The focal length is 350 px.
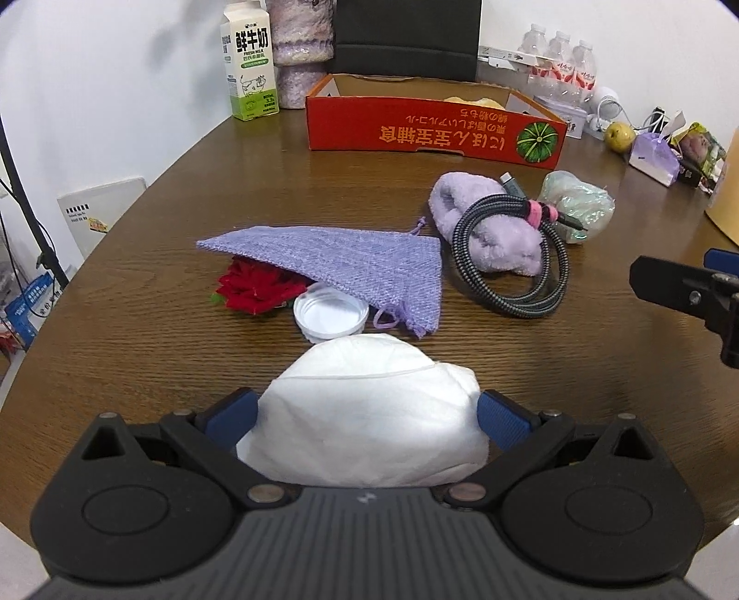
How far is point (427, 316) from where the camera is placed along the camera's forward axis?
18.5 cm

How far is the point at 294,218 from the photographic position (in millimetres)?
279

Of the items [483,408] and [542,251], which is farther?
[542,251]

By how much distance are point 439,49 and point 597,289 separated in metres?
0.51

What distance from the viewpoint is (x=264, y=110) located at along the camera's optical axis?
53.0cm

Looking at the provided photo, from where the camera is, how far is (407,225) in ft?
0.89

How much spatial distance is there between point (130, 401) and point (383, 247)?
0.608 ft

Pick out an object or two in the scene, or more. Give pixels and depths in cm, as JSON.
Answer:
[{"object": "table", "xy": [162, 185], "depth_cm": 34.9}]

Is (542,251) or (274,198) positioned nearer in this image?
(542,251)

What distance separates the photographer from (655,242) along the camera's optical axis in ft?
0.94

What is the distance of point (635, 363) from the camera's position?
176 millimetres

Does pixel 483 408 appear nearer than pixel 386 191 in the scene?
Yes

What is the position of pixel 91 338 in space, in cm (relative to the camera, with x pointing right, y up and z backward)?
(-19.5, -2.2, -18.5)

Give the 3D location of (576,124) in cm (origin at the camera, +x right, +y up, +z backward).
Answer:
(41.5, 36.4, -52.2)

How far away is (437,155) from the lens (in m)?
0.38

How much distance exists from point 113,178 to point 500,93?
1.00m

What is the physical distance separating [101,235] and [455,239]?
115.1 centimetres

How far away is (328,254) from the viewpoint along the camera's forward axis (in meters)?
0.19
